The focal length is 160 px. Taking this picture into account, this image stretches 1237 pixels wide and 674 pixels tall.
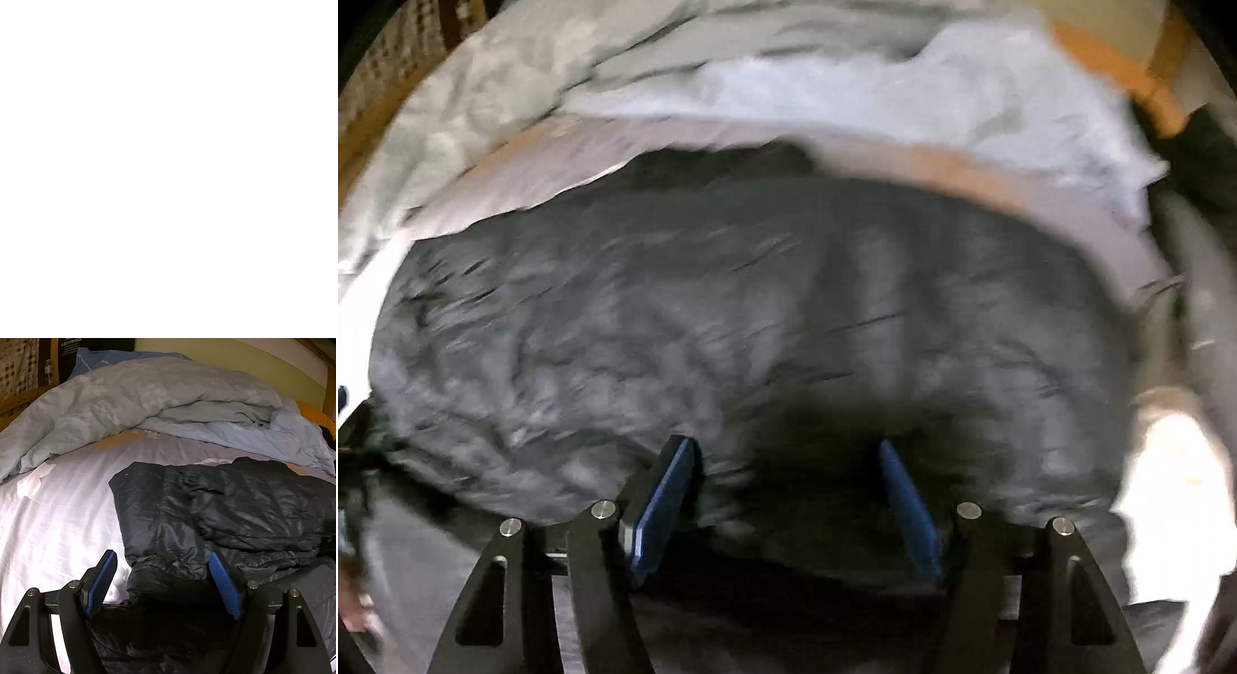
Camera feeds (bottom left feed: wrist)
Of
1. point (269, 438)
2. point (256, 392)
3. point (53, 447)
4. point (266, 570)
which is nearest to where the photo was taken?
point (266, 570)

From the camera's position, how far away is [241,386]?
1.502ft

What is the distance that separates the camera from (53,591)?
6.3 centimetres

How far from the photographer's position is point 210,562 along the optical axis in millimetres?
109

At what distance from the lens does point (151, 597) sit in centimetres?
10.0

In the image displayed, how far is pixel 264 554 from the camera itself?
0.12m

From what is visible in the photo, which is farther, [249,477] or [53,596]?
[249,477]

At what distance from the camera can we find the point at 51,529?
172mm

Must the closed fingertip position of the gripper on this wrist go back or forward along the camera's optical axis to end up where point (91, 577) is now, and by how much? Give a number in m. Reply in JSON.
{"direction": "back", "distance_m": 0.054}

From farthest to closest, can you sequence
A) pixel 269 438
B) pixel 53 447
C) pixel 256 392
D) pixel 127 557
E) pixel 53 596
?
pixel 256 392
pixel 269 438
pixel 53 447
pixel 127 557
pixel 53 596

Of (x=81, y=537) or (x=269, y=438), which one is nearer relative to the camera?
(x=81, y=537)

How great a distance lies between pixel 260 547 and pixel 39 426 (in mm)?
548

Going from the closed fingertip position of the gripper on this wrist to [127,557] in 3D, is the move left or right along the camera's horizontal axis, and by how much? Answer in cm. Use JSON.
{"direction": "left", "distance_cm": 3.1}

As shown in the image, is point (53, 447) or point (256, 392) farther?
point (256, 392)

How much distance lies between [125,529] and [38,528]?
14.5 cm

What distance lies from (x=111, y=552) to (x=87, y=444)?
1.234 feet

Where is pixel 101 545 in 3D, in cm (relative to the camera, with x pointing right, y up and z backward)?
(-7.6, -4.5, -16.8)

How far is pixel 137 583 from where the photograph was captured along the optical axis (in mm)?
110

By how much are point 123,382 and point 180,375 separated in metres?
0.20

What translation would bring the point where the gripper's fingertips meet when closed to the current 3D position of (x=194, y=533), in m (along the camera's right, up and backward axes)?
(0.029, 0.015, -0.008)

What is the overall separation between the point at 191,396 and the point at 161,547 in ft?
1.62

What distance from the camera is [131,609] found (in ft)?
0.31

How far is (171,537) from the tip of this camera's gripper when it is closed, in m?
0.02

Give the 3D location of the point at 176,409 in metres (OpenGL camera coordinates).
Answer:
(0.033, 0.315, -0.449)

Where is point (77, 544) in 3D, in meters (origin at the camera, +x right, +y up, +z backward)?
(-0.108, -0.046, -0.164)

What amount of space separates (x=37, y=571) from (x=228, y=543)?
0.21 metres

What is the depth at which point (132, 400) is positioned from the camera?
0.40 meters
